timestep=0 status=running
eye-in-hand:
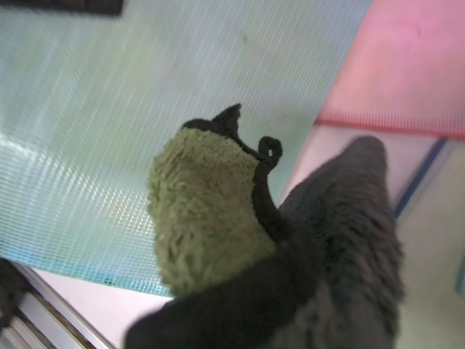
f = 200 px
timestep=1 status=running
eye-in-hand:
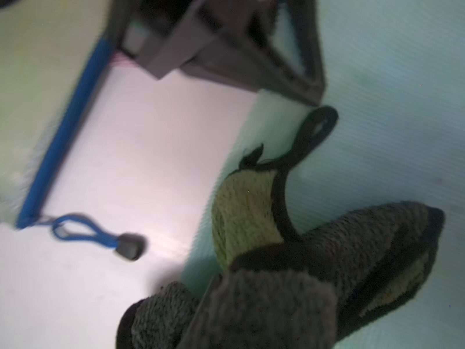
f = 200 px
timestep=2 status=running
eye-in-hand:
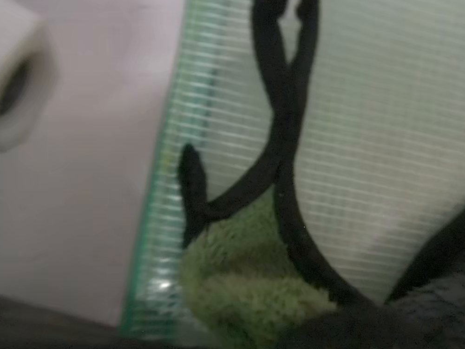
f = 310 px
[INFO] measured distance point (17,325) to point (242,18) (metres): 0.099
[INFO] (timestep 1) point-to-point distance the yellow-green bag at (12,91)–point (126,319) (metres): 0.149
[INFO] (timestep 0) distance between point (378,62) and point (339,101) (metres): 0.054
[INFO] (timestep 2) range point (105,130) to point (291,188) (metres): 0.066
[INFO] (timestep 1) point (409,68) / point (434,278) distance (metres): 0.121
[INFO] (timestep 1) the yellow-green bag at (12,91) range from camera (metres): 0.127
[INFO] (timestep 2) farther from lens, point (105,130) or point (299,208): point (105,130)
